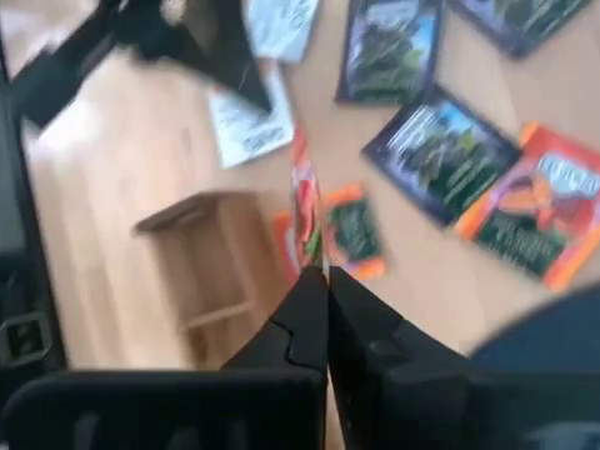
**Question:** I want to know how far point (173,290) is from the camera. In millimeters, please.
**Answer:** 302 mm

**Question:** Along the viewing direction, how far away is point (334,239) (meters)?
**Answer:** 0.289 m

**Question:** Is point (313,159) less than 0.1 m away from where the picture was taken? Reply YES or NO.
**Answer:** NO

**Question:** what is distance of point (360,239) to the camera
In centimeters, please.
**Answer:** 28.2 cm

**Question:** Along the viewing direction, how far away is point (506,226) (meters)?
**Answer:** 0.247 m

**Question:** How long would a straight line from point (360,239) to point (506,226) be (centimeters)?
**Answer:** 8.9 cm

